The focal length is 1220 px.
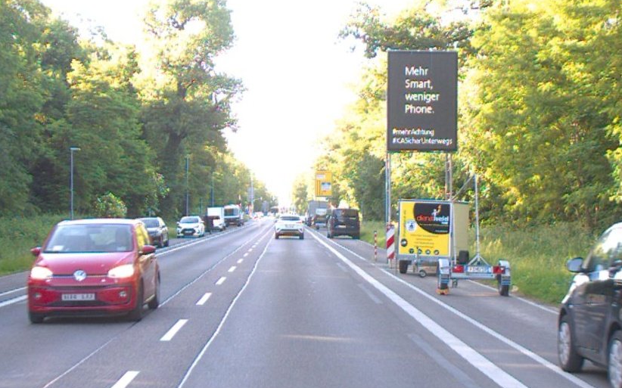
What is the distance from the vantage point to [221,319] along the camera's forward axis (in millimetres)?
17765

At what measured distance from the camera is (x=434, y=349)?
1418cm

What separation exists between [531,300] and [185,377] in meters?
13.0

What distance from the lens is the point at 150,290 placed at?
1873 centimetres

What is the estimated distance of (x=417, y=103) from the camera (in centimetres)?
3937

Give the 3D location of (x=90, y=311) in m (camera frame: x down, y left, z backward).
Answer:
(1.65, 3.24, -17.95)

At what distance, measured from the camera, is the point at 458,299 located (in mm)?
23033

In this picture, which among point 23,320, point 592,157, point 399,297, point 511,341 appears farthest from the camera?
point 592,157

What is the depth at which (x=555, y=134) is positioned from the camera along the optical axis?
47.8 m

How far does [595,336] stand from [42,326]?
327 inches

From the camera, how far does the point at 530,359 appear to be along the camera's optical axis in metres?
13.4

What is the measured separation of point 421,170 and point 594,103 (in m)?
35.4

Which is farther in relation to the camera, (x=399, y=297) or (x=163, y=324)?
(x=399, y=297)

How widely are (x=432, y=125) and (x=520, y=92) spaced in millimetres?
6191

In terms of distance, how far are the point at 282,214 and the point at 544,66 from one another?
3773 centimetres

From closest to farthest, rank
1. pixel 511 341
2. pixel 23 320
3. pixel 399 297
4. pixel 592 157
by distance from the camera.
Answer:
pixel 511 341
pixel 23 320
pixel 399 297
pixel 592 157

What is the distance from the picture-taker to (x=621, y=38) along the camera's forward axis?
115ft

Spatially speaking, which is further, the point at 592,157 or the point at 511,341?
the point at 592,157

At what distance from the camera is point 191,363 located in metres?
12.5

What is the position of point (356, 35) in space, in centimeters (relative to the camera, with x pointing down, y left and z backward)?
(-695, -211, -5601)

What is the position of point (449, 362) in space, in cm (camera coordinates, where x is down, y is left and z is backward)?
(169, -146, -1287)

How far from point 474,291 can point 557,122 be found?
2111 cm

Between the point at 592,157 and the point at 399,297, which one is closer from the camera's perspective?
the point at 399,297
